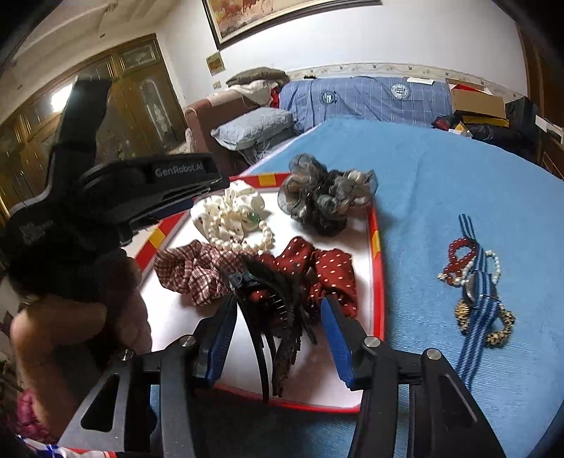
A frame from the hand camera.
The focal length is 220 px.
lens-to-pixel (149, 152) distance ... 109.1 inches
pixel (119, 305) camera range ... 3.4 inches
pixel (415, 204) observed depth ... 9.2 inches
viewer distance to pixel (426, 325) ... 5.3 inches
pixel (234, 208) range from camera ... 9.5 inches
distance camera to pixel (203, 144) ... 60.0 inches
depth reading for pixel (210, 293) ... 6.9 inches
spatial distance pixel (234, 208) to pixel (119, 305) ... 6.9 inches
